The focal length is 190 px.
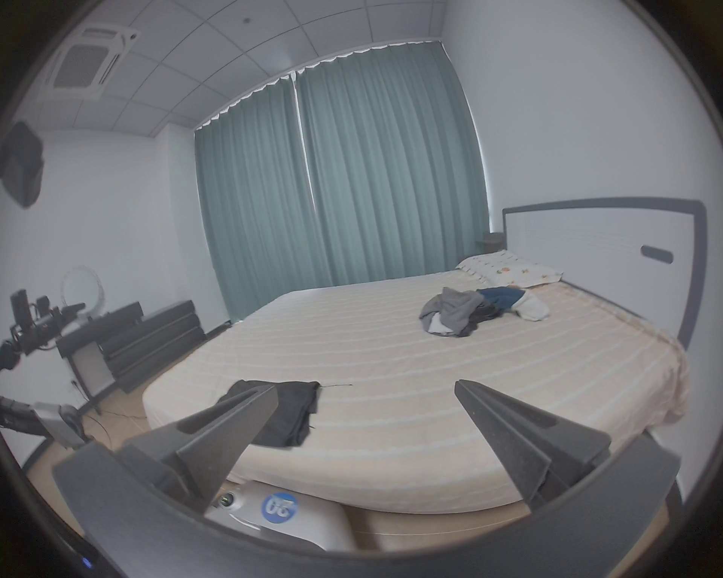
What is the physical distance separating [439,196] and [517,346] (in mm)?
1576

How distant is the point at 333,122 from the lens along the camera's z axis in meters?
1.567

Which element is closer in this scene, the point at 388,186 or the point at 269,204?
the point at 388,186

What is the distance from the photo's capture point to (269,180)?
184.3 cm

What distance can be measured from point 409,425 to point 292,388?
1.120 feet

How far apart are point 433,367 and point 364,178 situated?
1.748m

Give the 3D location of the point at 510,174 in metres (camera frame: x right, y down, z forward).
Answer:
(1.120, -0.866, 1.112)

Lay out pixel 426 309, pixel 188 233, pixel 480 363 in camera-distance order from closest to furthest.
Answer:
pixel 480 363, pixel 426 309, pixel 188 233

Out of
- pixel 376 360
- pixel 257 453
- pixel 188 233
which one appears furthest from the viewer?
pixel 188 233

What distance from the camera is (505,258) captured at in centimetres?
116.7

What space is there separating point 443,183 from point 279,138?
1.763 m

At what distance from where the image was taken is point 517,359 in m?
0.450

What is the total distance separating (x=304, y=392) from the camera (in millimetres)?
498

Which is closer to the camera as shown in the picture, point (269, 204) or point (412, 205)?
point (412, 205)

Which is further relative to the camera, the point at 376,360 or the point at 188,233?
the point at 188,233

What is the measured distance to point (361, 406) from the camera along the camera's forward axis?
1.431ft

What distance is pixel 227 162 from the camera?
6.059 ft

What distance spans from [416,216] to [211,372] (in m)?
1.887

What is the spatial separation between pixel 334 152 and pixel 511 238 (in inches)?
69.27

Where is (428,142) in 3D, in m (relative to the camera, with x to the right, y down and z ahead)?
(0.627, -1.376, 1.501)

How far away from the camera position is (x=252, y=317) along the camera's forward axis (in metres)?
1.257

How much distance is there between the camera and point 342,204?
1.813m

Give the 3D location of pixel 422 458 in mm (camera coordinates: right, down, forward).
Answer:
(113, 312, 281)
